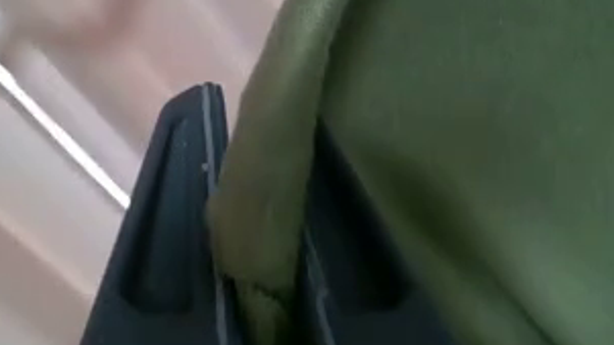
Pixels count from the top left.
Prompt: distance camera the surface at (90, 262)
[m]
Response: 0.703

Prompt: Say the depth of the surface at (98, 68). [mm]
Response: 610

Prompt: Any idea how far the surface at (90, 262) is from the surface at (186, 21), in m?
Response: 0.278

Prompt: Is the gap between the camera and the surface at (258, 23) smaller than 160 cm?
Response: Yes.

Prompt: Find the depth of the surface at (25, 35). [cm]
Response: 53.7

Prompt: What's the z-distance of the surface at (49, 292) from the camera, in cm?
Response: 70.8

